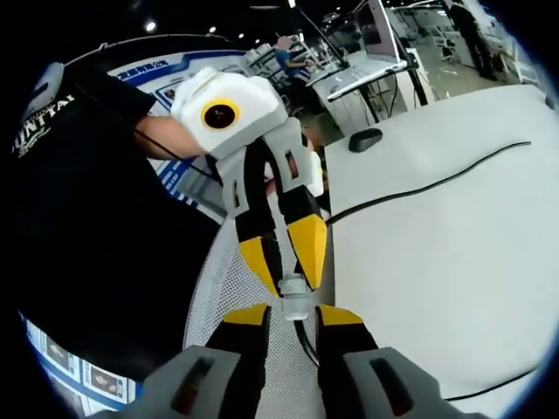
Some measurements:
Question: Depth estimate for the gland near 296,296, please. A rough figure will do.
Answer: About 11 cm from the camera.

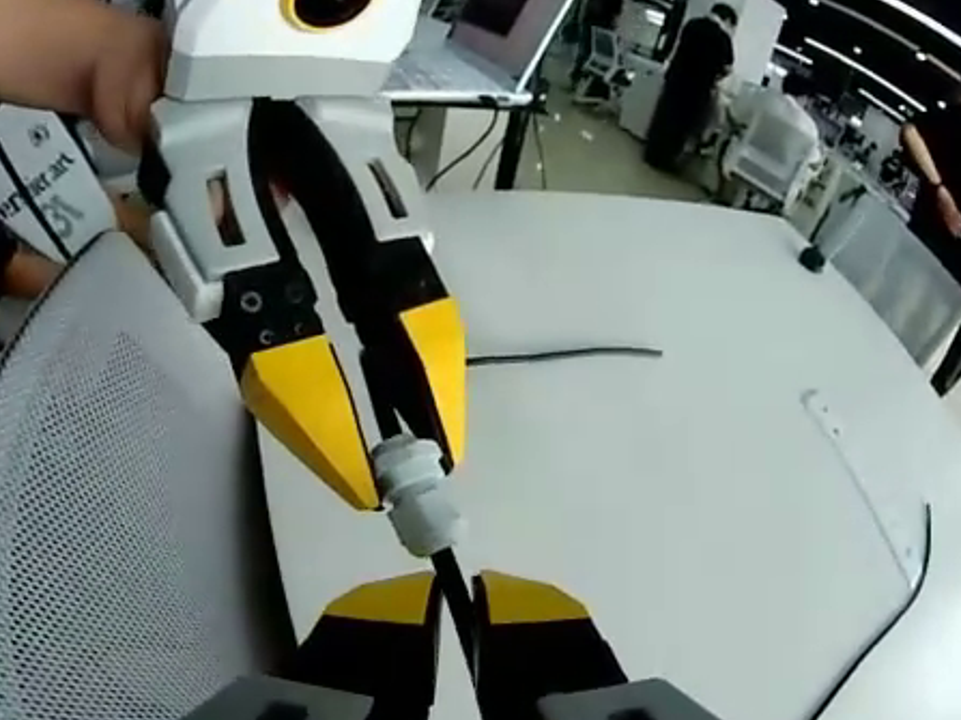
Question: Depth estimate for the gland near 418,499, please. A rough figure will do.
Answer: About 11 cm from the camera.

